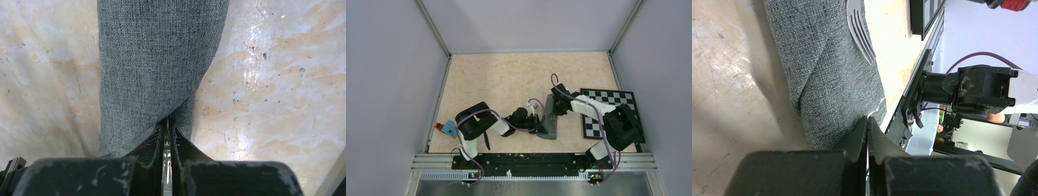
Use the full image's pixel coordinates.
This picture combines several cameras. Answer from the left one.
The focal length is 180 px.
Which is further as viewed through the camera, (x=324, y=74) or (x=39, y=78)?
(x=39, y=78)

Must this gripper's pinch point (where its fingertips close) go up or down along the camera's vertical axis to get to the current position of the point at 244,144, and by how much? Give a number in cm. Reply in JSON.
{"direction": "down", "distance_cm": 2.2}

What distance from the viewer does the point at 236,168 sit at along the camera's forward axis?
0.106 feet

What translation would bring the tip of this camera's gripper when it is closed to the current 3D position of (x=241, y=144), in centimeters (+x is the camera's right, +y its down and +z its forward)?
(7.0, 2.3, 1.9)

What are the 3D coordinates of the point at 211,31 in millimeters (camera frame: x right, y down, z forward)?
(23, -40, 104)

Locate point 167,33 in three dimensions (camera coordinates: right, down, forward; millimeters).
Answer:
(-3, -37, 100)

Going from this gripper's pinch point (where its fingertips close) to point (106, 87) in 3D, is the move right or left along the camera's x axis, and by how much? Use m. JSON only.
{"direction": "left", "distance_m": 0.044}

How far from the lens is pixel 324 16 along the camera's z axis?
110mm

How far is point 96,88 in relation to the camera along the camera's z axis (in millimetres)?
163

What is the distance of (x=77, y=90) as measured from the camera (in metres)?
0.168

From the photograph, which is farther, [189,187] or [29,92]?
[29,92]

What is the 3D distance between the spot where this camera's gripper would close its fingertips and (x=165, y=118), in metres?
0.013

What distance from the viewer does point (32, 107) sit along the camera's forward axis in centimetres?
18.8

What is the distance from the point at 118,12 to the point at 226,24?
2.79 inches

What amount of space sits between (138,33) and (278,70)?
104 millimetres

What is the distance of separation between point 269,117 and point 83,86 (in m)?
0.169

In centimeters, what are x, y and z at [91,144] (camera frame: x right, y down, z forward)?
(-9.4, 5.2, 20.1)

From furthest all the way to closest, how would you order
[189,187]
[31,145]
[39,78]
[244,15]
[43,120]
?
[31,145] > [43,120] > [39,78] > [244,15] > [189,187]

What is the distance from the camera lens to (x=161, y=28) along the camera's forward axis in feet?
0.324

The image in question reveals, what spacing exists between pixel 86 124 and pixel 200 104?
123 millimetres

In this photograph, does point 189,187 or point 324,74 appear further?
point 324,74

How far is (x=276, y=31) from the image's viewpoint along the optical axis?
0.387 feet

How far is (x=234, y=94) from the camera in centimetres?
14.4

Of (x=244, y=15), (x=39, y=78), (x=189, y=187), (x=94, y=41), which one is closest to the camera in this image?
(x=189, y=187)

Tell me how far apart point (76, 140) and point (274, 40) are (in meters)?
0.218

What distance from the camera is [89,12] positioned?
131 mm

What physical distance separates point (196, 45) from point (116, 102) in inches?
2.72
